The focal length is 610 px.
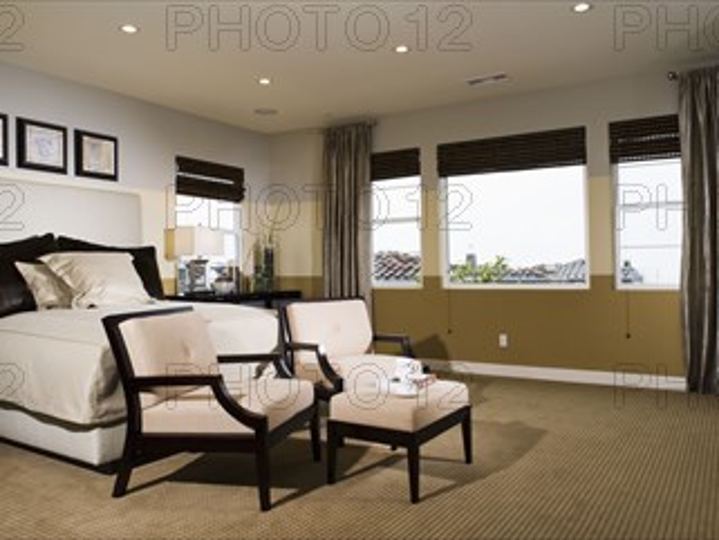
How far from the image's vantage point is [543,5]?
11.4 ft

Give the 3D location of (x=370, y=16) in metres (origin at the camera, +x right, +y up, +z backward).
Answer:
(0.08, 1.54, -3.69)

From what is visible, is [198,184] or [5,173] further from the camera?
[198,184]

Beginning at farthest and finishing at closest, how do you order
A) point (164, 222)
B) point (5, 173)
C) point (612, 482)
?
point (164, 222) → point (5, 173) → point (612, 482)

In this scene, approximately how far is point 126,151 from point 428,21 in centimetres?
291

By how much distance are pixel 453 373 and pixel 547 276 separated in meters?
1.23

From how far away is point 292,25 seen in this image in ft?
12.5

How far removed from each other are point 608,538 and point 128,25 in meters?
3.77

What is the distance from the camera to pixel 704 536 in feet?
6.92

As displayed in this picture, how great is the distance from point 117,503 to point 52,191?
2922 mm

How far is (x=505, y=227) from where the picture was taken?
5.47 metres

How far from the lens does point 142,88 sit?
5.08 meters

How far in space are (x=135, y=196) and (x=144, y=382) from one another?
123 inches

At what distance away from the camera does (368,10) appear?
3.60 metres

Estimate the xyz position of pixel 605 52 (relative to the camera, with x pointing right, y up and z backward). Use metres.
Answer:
(1.76, 1.55, -4.23)

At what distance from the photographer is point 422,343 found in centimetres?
585

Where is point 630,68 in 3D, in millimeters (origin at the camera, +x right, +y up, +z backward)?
(2090, 1551, -4568)

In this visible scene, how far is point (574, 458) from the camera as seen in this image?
9.82 ft

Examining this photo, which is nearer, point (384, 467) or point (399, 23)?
point (384, 467)

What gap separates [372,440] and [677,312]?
10.3 feet

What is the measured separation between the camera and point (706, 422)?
3.60m

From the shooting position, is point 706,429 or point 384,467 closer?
point 384,467

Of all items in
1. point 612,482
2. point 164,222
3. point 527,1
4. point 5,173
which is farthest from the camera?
point 164,222
